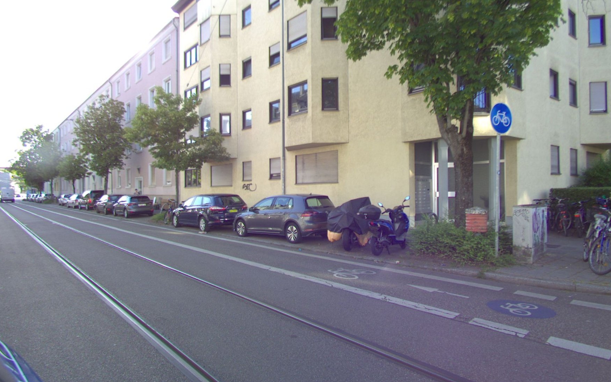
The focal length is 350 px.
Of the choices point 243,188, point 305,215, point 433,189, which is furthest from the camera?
point 243,188

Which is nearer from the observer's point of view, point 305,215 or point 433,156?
point 305,215

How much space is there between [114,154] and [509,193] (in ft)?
93.4

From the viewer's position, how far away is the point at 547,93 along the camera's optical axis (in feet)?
41.8

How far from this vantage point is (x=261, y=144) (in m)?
17.6

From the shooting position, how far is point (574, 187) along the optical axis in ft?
38.6

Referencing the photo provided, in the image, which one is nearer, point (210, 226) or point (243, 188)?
point (210, 226)

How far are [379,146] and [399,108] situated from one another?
4.65ft

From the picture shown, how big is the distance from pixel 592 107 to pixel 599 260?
1088 cm

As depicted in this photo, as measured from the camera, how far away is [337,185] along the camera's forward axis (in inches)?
549

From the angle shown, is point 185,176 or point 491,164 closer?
point 491,164

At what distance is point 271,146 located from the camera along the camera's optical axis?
17.0 meters

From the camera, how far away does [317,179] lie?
14825 millimetres

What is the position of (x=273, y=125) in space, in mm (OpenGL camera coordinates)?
(-1568, 3122, -16893)

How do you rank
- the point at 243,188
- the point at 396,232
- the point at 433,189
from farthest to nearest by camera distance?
the point at 243,188 → the point at 433,189 → the point at 396,232

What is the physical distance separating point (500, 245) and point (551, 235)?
4.49 feet

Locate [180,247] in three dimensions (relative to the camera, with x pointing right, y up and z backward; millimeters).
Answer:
(-3535, -1545, -9790)

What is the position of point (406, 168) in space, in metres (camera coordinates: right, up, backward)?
(3.33, 0.73, -11.76)

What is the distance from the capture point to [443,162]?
12952 mm

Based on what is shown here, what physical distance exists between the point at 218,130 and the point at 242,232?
899 centimetres

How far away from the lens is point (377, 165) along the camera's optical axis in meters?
12.6

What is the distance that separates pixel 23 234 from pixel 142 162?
18.7 metres

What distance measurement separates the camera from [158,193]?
2780 cm
